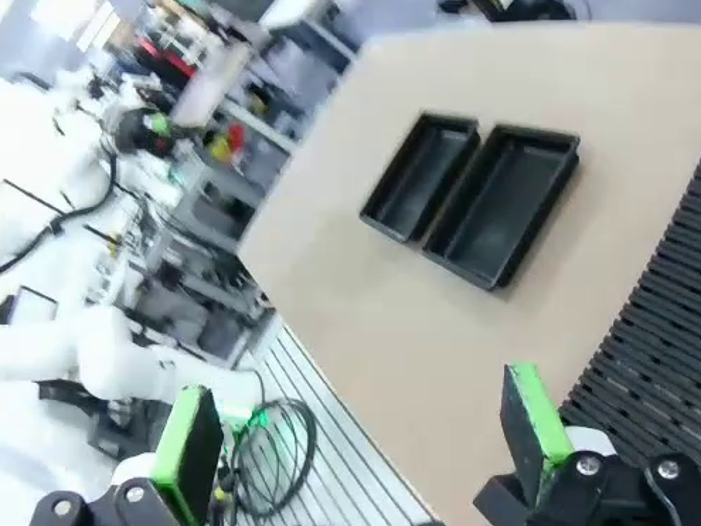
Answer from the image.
[request] Would you say the spot at (80, 248) lies more than 400cm from where the camera is? Yes or no?
[reply] no
[request] Please identify which of the spot at (524, 105) and the spot at (37, 474) is nearest the camera.
[reply] spot at (524, 105)
[request] Which is more close to camera, the spot at (194, 197) or the spot at (662, 173)?
[reply] spot at (662, 173)
